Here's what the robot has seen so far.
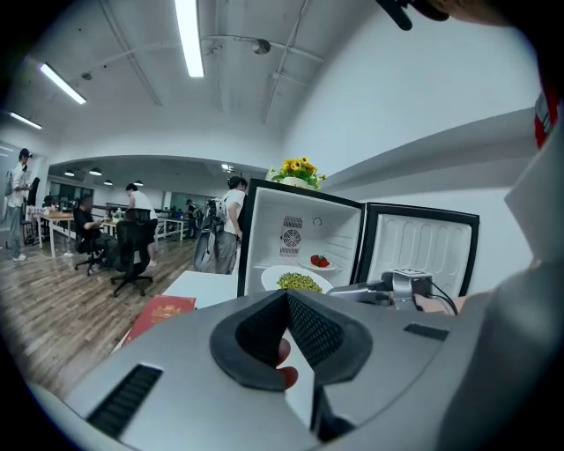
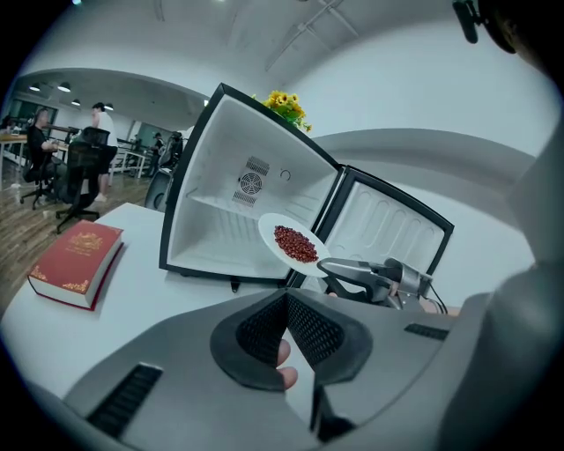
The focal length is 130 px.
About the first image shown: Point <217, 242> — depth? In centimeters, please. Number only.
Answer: 138
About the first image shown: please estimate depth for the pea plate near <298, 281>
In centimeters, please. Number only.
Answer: 26
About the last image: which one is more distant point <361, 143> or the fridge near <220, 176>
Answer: point <361, 143>
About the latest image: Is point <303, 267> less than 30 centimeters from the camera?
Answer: Yes
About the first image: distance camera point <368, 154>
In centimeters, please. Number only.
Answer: 53
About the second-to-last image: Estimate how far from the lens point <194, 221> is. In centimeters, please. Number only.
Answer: 427
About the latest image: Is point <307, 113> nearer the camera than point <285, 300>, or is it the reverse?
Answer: point <285, 300>
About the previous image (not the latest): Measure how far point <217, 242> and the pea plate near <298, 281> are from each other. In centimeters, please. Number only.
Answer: 135
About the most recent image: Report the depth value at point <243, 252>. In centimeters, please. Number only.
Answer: 49
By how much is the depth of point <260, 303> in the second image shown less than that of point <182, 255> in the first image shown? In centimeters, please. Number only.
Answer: 263
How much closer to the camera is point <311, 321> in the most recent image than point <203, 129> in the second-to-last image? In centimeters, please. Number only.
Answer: 197
